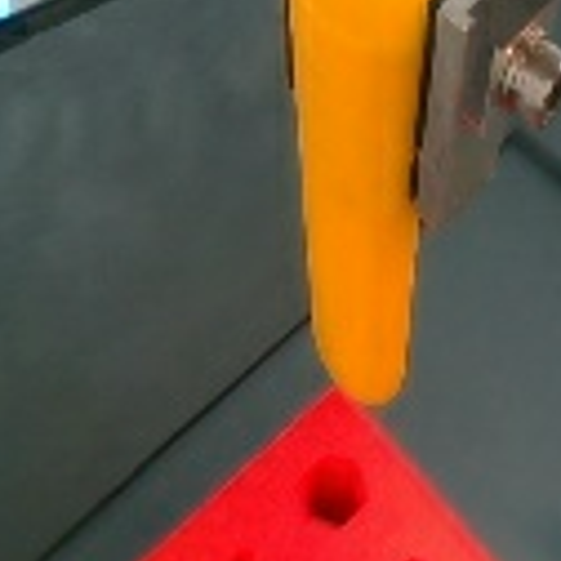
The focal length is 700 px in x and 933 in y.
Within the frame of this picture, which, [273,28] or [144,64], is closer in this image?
[144,64]

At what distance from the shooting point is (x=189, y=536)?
1.249 ft

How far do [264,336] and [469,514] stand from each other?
168mm

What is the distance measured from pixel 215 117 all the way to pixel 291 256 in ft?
0.31

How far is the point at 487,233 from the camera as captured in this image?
58.8 cm

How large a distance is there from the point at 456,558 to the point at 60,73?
0.32m

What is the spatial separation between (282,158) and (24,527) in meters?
0.25

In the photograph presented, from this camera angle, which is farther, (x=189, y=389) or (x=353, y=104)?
(x=189, y=389)

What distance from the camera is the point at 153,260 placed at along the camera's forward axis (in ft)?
1.51

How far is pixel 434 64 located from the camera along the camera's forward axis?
0.11 m

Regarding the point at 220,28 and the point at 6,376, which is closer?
the point at 6,376

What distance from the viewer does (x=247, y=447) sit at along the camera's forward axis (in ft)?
1.54

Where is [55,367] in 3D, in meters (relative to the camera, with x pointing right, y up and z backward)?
(-0.133, -0.038, -0.426)

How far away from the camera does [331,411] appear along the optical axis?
0.42 m

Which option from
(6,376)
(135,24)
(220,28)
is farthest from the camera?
(220,28)

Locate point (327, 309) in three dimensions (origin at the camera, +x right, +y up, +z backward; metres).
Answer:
(0.012, -0.005, -0.170)

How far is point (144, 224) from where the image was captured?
45.7 centimetres

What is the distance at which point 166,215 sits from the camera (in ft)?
1.53

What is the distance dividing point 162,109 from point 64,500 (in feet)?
0.64

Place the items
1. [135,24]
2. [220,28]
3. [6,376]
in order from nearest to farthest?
[6,376] → [135,24] → [220,28]

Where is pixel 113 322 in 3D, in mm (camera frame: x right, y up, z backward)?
(-103, -20, -445)

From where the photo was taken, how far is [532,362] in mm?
514
